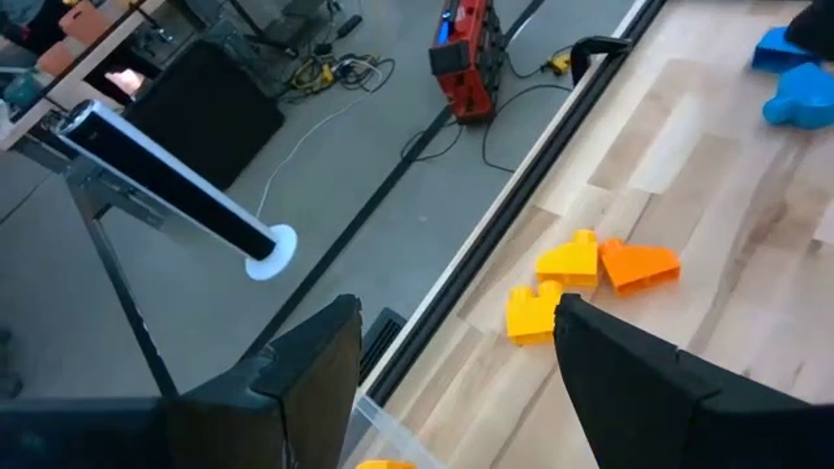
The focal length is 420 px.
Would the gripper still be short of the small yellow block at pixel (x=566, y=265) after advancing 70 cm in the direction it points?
No.
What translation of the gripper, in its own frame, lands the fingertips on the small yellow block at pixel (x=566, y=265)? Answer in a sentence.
Move the gripper 14.3 cm to the right, 12.4 cm down and 31.6 cm forward.
